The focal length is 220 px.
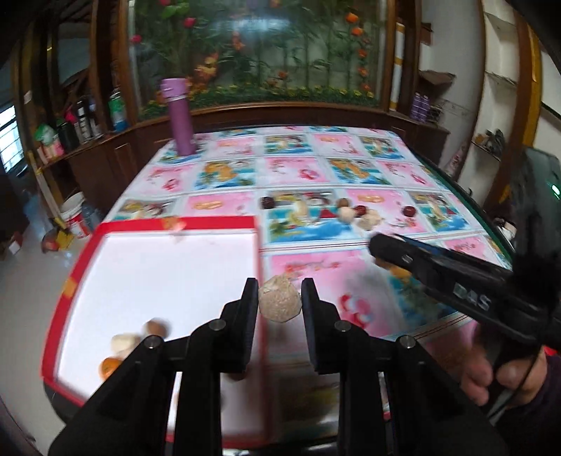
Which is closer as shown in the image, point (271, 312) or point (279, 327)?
point (271, 312)

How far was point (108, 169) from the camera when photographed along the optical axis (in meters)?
1.089

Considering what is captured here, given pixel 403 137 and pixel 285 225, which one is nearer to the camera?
pixel 285 225

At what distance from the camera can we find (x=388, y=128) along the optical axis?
1.289m

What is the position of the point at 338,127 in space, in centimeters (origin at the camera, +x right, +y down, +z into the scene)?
(19.9, -34.0, 63.0)

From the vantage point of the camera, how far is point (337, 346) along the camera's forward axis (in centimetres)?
7.1

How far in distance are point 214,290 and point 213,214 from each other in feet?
0.480

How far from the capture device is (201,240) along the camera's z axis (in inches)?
11.13

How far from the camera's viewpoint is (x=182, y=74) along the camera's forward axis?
989mm

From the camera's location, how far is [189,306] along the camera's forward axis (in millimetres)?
207

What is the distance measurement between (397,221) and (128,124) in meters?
1.576

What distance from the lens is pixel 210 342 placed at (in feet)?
0.221

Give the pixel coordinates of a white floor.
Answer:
(29, 298)

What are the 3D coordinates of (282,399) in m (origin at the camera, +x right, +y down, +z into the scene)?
(0.004, 0.144, 0.144)

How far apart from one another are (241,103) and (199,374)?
1.417 metres

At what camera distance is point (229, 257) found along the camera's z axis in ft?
0.865

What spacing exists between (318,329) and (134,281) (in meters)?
0.247
